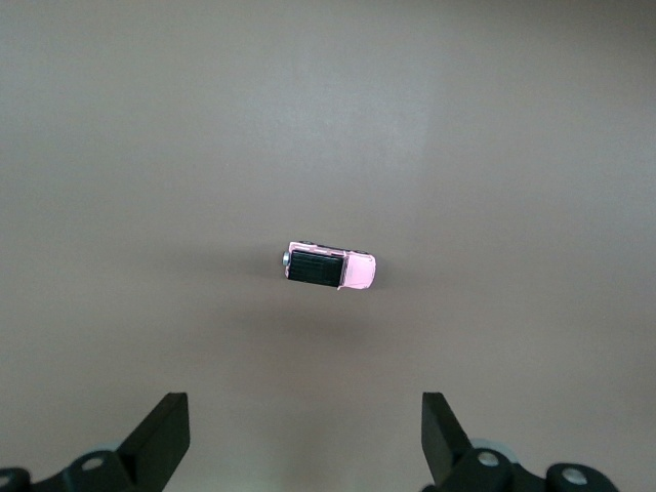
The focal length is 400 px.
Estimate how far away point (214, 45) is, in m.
0.533
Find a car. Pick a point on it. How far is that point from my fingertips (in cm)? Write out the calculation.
Where the fingertips would meet: pixel (306, 400), depth ≈ 16.4 cm
Car: pixel (313, 263), depth ≈ 53.3 cm
Forward = object depth - fingertip depth = 53.3 - 16.4 = 36.9 cm
Right of the fingertips ≈ -1.4 cm
Down from the fingertips ≈ -4.4 cm
Straight-line distance = √(forward² + right² + down²) = √(36.9² + (-1.4)² + (-4.4)²) = 37.2 cm
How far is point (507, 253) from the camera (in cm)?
59.3
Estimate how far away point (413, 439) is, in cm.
64.0
